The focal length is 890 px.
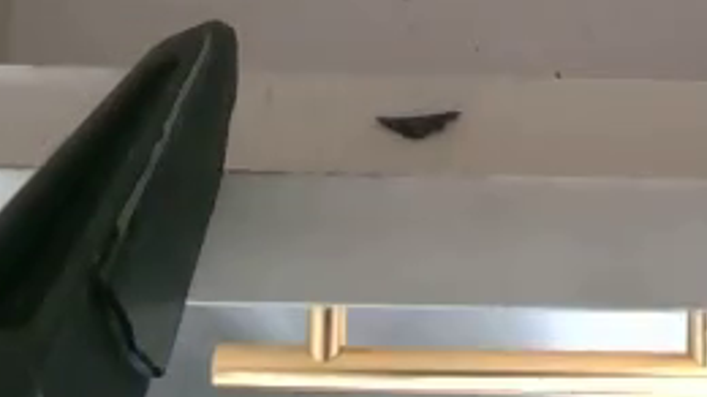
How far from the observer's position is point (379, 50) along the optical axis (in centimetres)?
29.0

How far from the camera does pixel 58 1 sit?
1.009 ft

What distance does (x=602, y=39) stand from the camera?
11.22 inches

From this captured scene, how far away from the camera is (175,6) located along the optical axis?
1.024 feet
